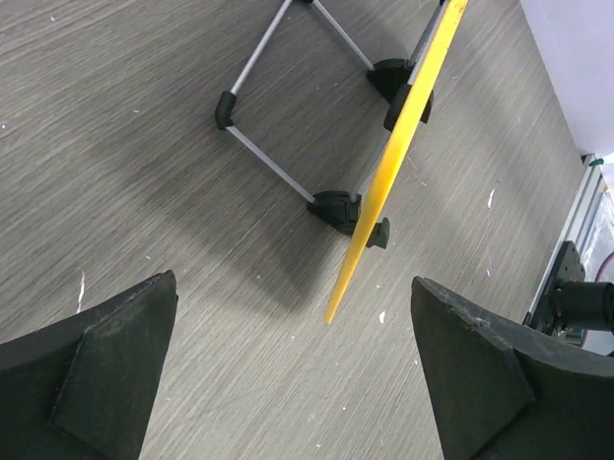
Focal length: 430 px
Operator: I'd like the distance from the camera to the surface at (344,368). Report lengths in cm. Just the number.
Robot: 34.0
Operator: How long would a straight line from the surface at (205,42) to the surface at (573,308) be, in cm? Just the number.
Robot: 53.2
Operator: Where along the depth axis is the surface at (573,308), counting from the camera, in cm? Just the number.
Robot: 54.3
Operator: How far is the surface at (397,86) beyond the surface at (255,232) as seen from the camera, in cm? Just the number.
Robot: 9.3
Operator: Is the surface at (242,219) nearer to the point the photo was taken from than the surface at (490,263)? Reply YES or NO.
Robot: YES
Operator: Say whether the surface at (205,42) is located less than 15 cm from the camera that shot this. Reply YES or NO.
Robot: NO
